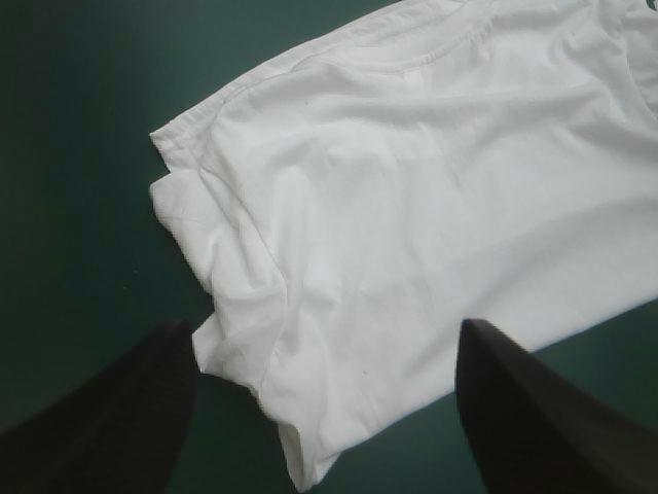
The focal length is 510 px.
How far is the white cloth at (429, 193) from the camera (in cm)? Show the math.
Actual size ~ 27.6 cm
Edge pixels: (339, 28), (505, 331)
Size in the image = sqrt((505 - 339)**2 + (331 - 28)**2) = 345 px
Depth = focal length * actual size / size in the image = 510 * 27.6 / 345 = 40.8 cm
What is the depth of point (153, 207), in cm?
37.1
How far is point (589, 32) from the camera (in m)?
0.445
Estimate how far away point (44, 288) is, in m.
0.363
